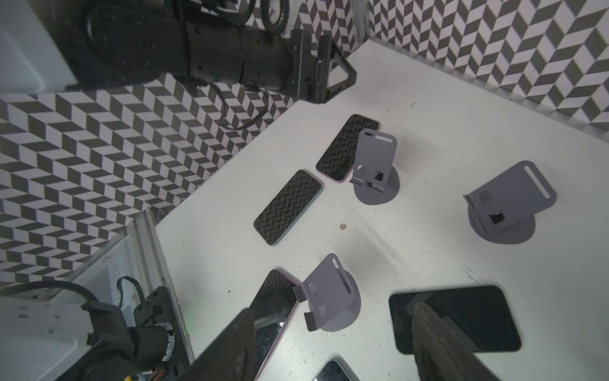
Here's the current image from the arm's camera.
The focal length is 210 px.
1. Next: pixel (x=545, y=200) or pixel (x=407, y=177), which is closer to the camera?
pixel (x=545, y=200)
2. Which of these is closer to the viewer: pixel (x=423, y=134) or pixel (x=459, y=177)?
pixel (x=459, y=177)
3. Distance, pixel (x=146, y=132) to pixel (x=423, y=134)? Measure in cm. Leave out the unit.
57.9
4. how far away is pixel (x=149, y=249) from the camera in this shot
Measure in cm. Leave out the unit.
49.6
5. Quick check: how far is pixel (x=85, y=135) from pixel (x=149, y=249)? Measure in cm. Leave out the unit.
24.7
